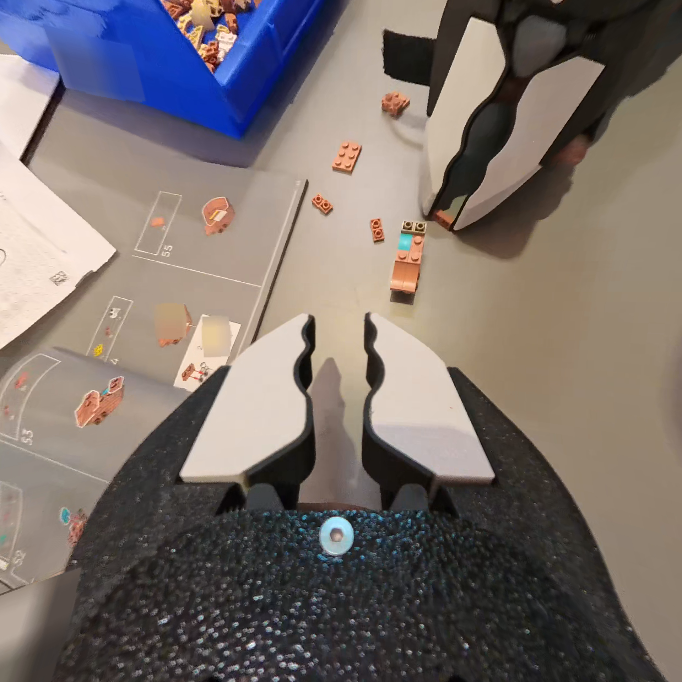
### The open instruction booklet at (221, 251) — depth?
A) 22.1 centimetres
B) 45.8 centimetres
A

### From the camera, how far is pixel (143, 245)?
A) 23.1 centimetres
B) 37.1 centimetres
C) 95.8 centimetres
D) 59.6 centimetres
A

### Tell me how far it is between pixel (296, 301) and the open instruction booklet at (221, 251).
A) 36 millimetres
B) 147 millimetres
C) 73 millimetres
C

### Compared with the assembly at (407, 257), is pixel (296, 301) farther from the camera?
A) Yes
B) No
A

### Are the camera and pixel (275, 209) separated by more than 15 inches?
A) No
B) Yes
A

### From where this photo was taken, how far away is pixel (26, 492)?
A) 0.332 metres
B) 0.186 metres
B

